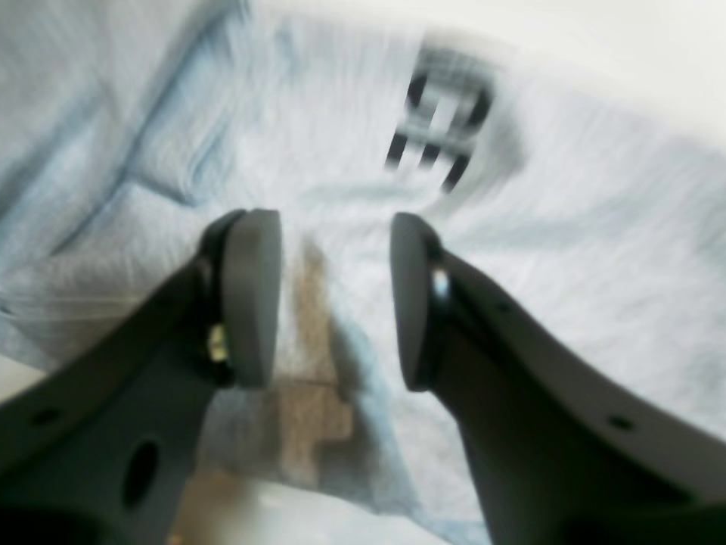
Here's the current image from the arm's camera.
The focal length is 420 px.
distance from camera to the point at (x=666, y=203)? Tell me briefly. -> I'd say 18.4 centimetres.
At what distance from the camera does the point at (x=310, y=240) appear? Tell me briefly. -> About 16.4 centimetres.
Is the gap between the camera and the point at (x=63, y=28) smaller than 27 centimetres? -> Yes.
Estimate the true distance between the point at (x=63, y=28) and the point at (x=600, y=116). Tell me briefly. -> About 24.6 centimetres apart.
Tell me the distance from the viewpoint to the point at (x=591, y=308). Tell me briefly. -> Depth: 17.9 centimetres.
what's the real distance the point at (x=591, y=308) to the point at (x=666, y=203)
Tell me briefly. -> ~5.6 centimetres
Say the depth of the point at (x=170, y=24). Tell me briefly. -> The depth is 18.0 centimetres.
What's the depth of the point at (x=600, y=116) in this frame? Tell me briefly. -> I'd estimate 18.6 centimetres.
